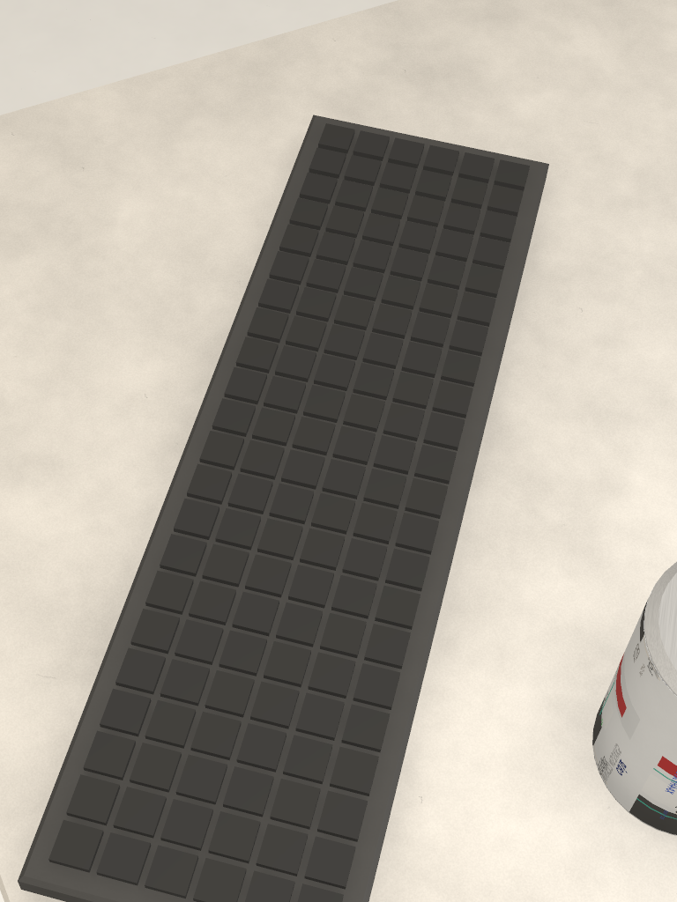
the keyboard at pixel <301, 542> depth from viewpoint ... 0.64 m
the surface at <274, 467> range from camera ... 0.66 m
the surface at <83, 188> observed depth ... 0.77 m
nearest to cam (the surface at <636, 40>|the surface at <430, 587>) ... the surface at <430, 587>
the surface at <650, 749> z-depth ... 0.54 m
